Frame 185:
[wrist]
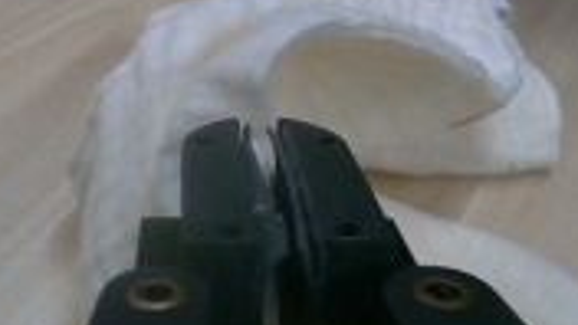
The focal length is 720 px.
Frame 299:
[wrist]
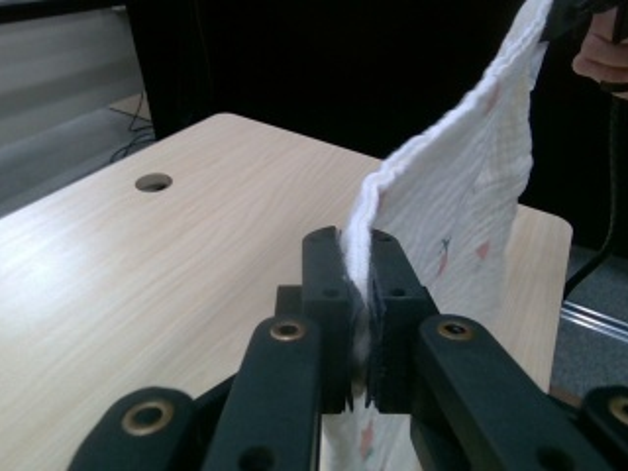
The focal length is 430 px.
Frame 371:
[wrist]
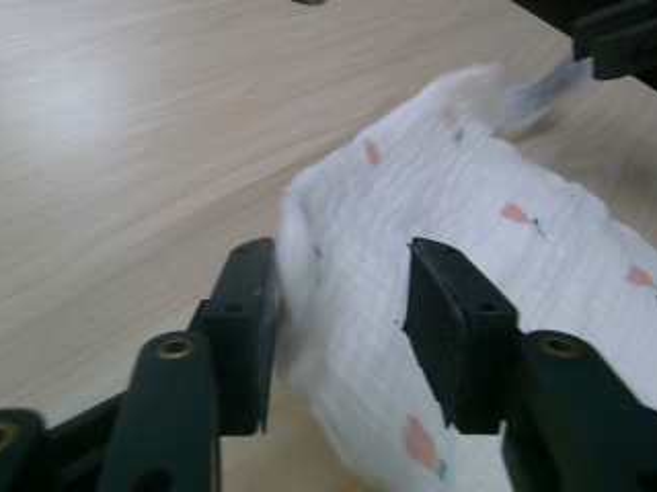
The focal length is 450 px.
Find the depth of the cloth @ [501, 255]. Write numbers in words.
Nine inches.

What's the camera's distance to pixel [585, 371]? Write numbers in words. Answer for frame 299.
Forty-eight inches.

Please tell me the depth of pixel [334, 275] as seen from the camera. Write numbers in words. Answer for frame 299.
Three inches.

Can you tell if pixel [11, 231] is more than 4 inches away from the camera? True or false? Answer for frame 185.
True.

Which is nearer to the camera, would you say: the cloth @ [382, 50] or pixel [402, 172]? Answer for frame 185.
The cloth @ [382, 50].

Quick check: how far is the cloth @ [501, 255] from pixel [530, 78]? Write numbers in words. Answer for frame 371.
Nine inches.

